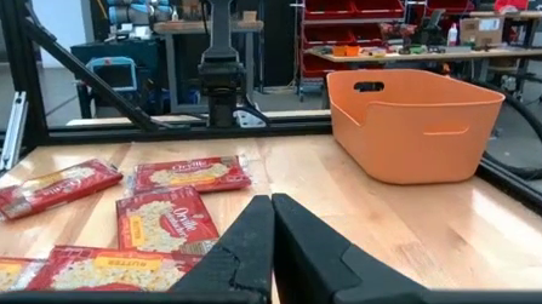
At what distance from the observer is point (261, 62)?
4272 mm

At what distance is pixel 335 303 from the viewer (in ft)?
0.194

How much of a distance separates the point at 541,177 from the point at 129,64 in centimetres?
269.9

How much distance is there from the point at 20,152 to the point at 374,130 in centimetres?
58.3

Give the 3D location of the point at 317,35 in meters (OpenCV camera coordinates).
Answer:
(0.435, -1.137, 3.862)

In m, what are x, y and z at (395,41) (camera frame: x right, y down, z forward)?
(0.986, -0.887, 3.233)

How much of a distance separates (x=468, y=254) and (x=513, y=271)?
0.038m

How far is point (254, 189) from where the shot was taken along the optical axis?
54.2cm

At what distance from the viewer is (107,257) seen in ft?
1.153

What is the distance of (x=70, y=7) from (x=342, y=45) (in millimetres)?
3364

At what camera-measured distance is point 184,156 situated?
654 mm

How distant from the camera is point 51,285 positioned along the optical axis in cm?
31.2

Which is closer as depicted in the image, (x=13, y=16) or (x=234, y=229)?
(x=234, y=229)

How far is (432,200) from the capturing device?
521mm

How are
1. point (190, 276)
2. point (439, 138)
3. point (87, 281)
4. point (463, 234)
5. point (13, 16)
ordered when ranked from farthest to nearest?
point (13, 16), point (439, 138), point (463, 234), point (87, 281), point (190, 276)

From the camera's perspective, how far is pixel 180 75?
2824mm

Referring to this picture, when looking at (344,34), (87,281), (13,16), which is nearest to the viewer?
(87,281)

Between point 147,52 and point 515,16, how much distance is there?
9.599 feet

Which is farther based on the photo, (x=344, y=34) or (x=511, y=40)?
(x=344, y=34)

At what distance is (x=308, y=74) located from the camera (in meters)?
3.975

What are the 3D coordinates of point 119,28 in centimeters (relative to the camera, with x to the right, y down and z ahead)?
(-105.1, -85.6, 259.2)

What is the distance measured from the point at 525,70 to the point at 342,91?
134.36 inches
